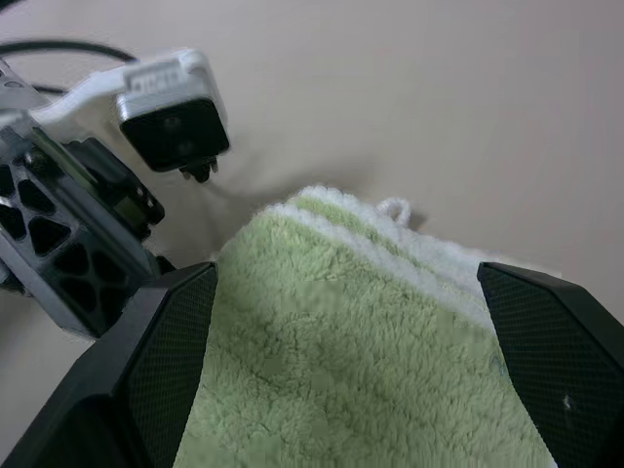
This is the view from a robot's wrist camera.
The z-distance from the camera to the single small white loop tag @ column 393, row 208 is 19.6 cm.
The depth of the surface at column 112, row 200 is 14.9 cm.
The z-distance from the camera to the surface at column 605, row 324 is 6.6 cm.
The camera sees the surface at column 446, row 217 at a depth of 19.0 cm.
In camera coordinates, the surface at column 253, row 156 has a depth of 24.4 cm.
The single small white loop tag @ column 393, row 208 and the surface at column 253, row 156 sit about 9.8 cm from each other.
